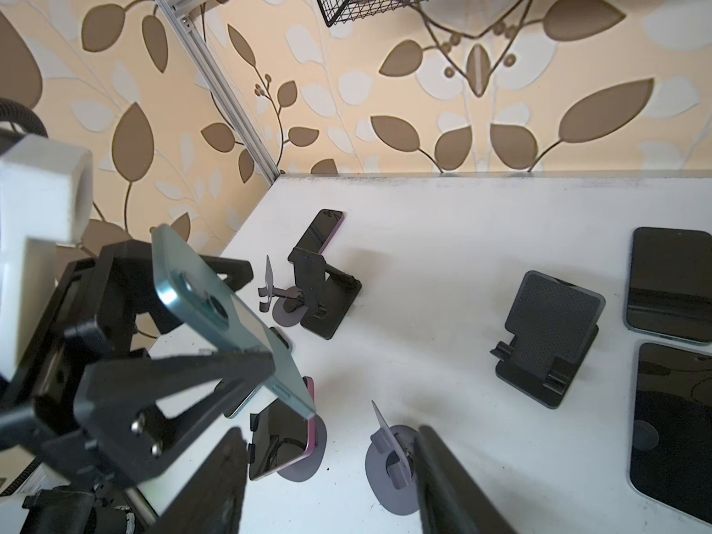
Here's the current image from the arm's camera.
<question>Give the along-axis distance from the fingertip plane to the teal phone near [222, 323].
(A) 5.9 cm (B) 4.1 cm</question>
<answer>(A)</answer>
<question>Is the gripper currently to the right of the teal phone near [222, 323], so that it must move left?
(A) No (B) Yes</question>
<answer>(B)</answer>
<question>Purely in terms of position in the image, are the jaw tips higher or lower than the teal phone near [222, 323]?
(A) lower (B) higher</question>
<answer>(A)</answer>
